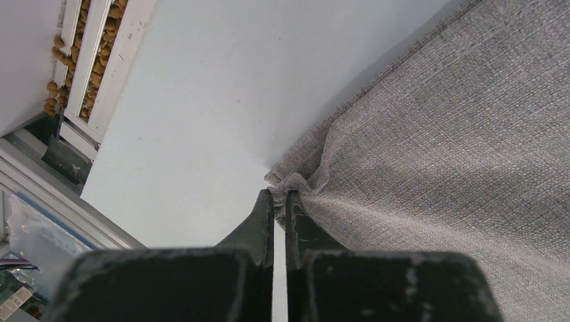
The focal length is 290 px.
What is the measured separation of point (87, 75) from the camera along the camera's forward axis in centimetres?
19.3

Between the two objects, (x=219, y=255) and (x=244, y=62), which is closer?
(x=219, y=255)

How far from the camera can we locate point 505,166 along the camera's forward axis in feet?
0.356

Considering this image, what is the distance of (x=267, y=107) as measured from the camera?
5.37 inches

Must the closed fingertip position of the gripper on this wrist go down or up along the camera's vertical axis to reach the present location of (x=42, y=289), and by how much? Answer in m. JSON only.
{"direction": "down", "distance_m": 0.209}

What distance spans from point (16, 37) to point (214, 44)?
0.171 metres

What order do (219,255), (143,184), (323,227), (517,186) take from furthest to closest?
(143,184) > (323,227) > (517,186) > (219,255)

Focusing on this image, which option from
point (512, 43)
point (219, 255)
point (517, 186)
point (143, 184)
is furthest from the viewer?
point (143, 184)

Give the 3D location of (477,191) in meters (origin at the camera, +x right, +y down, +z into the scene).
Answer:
(0.078, 0.012, 0.117)

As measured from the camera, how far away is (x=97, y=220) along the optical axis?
0.280m

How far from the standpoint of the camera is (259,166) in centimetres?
16.1

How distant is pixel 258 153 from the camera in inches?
6.13

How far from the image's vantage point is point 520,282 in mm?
140

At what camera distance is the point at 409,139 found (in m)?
0.116

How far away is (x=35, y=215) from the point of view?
1.036 ft

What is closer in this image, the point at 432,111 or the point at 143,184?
the point at 432,111

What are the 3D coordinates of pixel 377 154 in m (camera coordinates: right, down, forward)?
(0.039, -0.003, 0.124)

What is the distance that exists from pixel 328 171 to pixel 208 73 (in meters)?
0.073

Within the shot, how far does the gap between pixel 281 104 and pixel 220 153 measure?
53 millimetres

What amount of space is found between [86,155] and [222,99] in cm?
18.4

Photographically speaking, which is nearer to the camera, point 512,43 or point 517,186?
point 512,43

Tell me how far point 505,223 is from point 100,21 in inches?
9.06

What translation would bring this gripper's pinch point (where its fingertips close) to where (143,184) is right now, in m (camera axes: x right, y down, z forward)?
(-0.104, -0.001, 0.064)

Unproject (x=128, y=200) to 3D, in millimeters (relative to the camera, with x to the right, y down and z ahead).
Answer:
(-129, 31, 234)

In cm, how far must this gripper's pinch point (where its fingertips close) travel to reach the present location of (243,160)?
3.2

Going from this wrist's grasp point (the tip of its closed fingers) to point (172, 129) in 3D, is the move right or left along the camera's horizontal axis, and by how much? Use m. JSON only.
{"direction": "left", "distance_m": 0.065}

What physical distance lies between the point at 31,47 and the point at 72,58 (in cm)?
2.5
